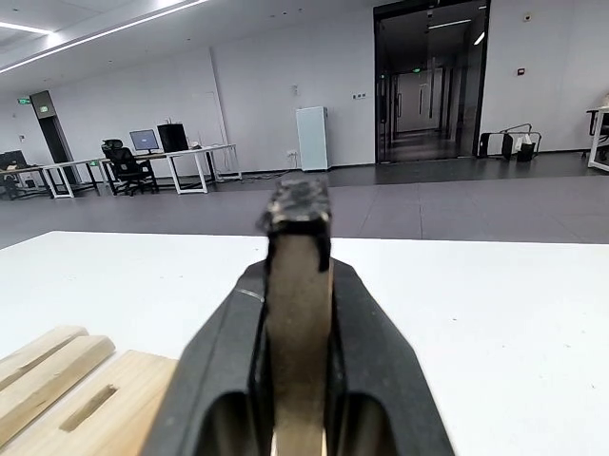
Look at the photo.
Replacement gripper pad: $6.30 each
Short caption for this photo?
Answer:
Gripper over a white table
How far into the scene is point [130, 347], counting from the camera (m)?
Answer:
0.271 m.
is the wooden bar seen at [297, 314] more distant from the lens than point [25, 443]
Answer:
No.
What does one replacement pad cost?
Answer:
One replacement gripper pad costs $6.30.
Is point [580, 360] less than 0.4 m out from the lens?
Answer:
Yes.
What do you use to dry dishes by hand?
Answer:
A dish towel
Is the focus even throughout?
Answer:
No, the gripper up close is blurry while the room behind it looks sharper.
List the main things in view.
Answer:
Gripper, wooden pieces, white table, desks, office chair, monitor, glass doorway
